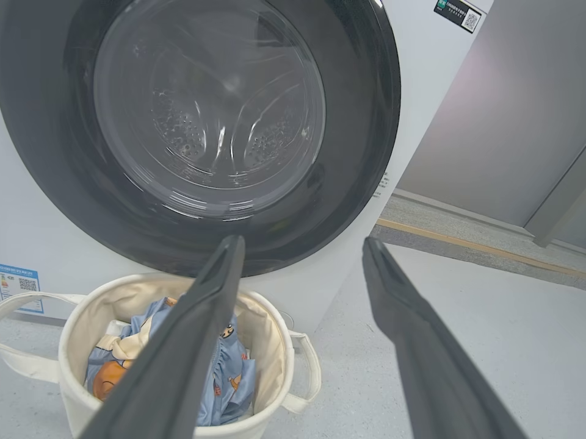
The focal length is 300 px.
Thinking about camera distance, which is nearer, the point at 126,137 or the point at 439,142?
the point at 126,137

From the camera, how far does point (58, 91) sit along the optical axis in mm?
357

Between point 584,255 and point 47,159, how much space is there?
2.59 meters

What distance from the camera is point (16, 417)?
0.47m

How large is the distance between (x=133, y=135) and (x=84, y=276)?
0.28 metres

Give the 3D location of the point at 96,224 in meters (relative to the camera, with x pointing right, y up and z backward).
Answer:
(-0.277, -0.007, -0.434)

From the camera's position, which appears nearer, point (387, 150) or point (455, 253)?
point (387, 150)

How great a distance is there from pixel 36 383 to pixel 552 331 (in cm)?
157.9

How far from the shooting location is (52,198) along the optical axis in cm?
41.3

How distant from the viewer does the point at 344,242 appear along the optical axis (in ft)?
1.79

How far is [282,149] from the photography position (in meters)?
0.45

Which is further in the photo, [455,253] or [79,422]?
[455,253]

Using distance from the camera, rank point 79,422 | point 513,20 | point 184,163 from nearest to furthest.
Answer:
1. point 79,422
2. point 184,163
3. point 513,20

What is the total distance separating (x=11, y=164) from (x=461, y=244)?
1496 mm

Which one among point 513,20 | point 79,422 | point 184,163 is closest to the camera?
point 79,422

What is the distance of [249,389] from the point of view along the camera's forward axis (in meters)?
0.45

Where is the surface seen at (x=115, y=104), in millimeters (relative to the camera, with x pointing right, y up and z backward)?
(-236, 153, -402)

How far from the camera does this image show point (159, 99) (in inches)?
16.22

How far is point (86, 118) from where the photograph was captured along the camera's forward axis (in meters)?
0.39

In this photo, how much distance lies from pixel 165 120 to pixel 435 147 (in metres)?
1.38

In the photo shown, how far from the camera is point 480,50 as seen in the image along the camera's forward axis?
120.6 centimetres

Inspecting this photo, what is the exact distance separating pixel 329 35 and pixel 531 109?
1.57 m

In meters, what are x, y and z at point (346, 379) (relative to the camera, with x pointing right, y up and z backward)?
(0.123, -0.369, -0.687)
